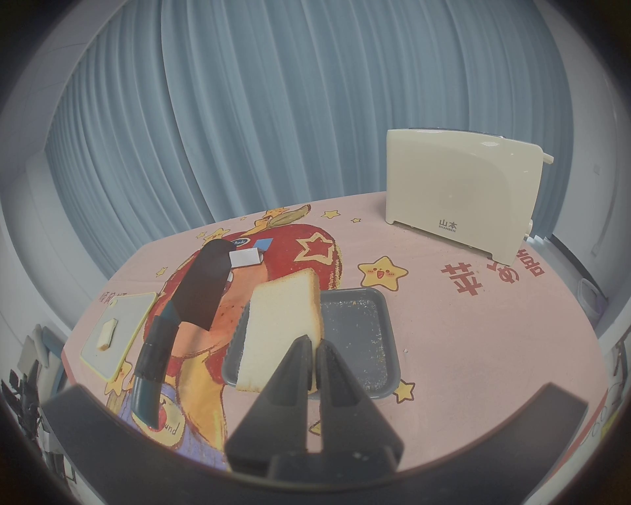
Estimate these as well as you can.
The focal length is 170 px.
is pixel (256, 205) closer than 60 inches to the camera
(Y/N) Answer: Y
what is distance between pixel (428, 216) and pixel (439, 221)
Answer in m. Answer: approximately 0.019 meters
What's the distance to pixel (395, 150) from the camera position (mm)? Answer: approximately 212 millimeters
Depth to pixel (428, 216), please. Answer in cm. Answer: approximately 22.6 centimeters
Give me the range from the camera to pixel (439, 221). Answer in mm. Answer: approximately 215 millimeters
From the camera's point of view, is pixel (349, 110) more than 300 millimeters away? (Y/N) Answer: Y
